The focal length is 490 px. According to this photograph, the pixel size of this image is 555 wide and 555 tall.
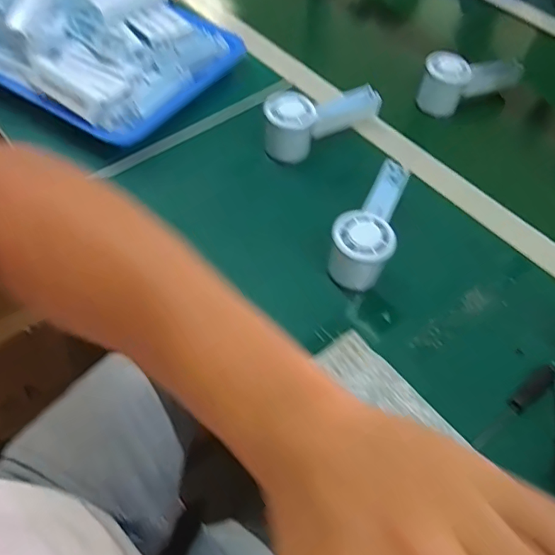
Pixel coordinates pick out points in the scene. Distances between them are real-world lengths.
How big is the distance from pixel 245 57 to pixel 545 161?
3.029 feet

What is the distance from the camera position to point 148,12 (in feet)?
2.139

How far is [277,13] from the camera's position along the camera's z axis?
189.4 centimetres

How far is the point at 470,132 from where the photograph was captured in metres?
1.314

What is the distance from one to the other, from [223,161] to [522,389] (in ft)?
1.341

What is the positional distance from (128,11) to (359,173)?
0.380 metres

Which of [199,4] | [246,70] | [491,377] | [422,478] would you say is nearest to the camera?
[422,478]

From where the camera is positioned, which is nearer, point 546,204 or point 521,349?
point 521,349

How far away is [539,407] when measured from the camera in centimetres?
42.6

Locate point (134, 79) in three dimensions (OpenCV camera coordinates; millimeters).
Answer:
(-172, -239, 588)

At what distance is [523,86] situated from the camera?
46.33 inches

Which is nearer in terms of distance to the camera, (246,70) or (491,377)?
(491,377)

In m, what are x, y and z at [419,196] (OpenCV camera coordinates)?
(0.171, -0.098, 0.588)

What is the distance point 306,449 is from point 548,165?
1285 millimetres

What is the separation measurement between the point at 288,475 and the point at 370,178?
0.418m

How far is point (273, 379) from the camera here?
0.692 feet

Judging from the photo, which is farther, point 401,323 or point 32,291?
point 401,323

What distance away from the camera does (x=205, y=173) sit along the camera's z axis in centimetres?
58.8

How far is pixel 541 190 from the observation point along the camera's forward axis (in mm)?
1255

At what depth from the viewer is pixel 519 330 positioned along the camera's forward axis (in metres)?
0.471

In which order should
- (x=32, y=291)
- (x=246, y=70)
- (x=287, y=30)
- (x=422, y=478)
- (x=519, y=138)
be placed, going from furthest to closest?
(x=287, y=30)
(x=519, y=138)
(x=246, y=70)
(x=32, y=291)
(x=422, y=478)

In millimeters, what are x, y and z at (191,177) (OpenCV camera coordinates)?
(-103, -120, 584)

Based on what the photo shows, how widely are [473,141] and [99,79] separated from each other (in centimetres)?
106.6
